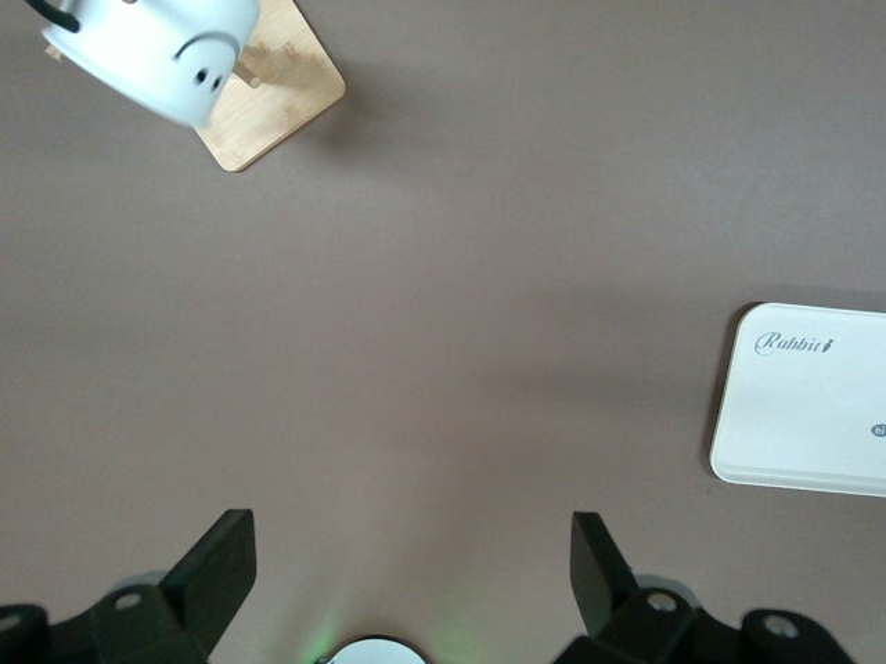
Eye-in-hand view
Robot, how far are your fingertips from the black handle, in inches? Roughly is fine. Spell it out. Twelve inches.
